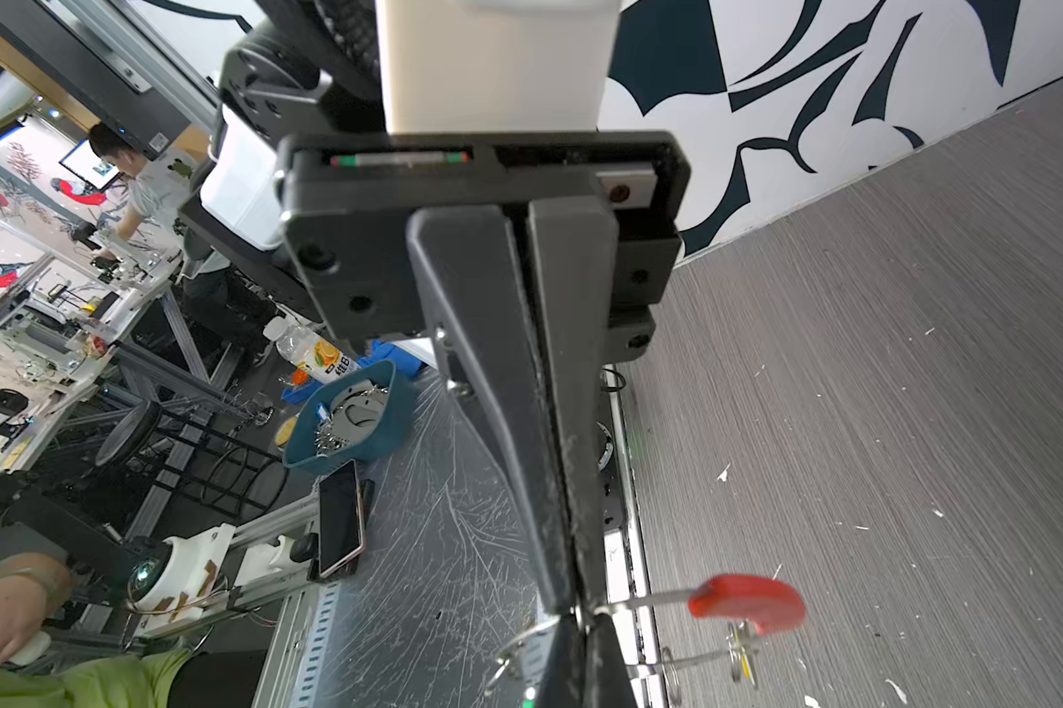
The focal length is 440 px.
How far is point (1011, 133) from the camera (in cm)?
51.6
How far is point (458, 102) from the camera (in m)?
0.09
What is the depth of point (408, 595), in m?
0.58
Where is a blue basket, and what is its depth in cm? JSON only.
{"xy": [391, 431], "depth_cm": 72.5}
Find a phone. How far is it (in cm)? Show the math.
Position in the image: (343, 530)
Edge pixels: (340, 568), (343, 464)
Size in pixels = √((343 - 340)² + (568 - 464)²) = 104 px
Actual size ≈ 16.2 cm
Depth = focal length · actual size / size in pixels = 440 · 16.2 / 104 = 68.5 cm
